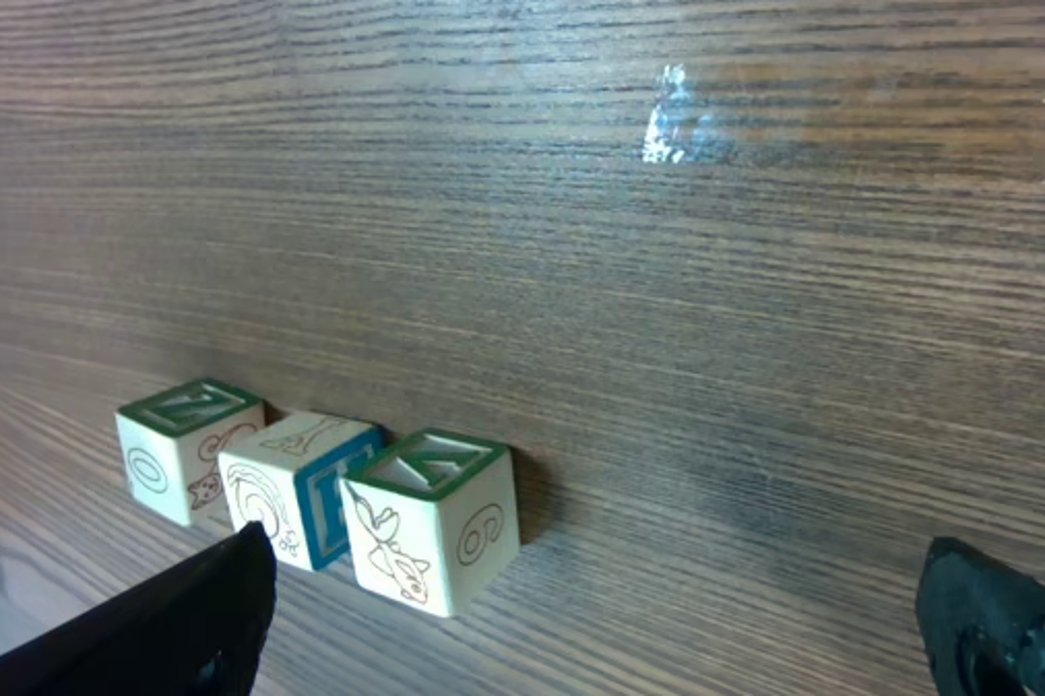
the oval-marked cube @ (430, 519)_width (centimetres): 4.0
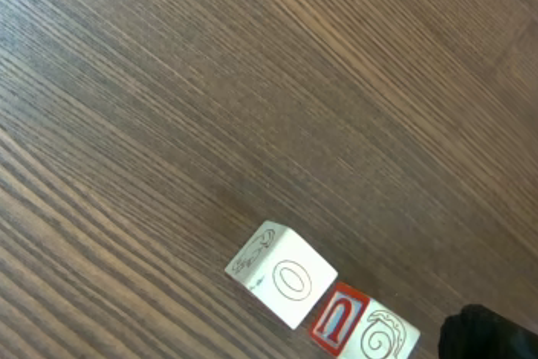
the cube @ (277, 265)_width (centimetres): 3.8
